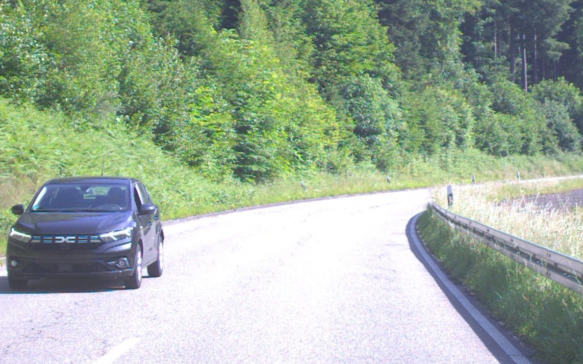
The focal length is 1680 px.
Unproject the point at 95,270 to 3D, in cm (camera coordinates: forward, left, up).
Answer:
(2280, 266, -119)

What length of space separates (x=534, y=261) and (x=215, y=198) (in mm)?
40368

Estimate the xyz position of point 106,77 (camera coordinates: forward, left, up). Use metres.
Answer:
(54.88, 6.03, 3.40)

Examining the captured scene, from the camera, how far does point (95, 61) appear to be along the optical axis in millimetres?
56521

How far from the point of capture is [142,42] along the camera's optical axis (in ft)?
222

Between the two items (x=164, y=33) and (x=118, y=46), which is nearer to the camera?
(x=118, y=46)

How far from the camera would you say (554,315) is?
51.5 feet

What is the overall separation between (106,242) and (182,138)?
48.7m

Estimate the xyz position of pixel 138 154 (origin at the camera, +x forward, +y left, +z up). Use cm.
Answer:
(5431, 493, 90)

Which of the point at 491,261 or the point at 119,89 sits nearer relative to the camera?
the point at 491,261

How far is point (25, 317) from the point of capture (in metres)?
18.3

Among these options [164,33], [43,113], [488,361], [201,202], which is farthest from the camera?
[164,33]

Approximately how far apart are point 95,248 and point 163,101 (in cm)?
4437

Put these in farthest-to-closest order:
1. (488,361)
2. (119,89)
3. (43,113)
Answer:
1. (119,89)
2. (43,113)
3. (488,361)

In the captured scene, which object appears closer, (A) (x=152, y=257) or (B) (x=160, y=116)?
(A) (x=152, y=257)

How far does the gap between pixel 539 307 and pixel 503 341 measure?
1.04 metres

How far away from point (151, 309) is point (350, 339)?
13.5ft

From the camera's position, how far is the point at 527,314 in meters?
16.9

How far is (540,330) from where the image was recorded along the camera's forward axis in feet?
51.1

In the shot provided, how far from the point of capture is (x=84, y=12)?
56.1 m

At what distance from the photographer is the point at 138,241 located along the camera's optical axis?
74.9ft

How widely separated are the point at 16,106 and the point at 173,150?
80.9 ft

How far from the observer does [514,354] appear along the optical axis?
14595 millimetres
